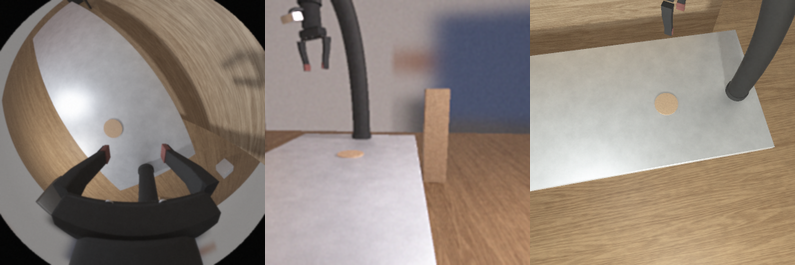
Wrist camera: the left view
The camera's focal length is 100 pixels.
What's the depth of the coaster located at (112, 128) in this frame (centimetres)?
44.6 cm
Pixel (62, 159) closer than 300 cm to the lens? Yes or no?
Yes
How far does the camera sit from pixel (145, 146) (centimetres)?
46.7 cm
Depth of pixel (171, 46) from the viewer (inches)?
13.7 in
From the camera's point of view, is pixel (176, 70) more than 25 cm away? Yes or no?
Yes
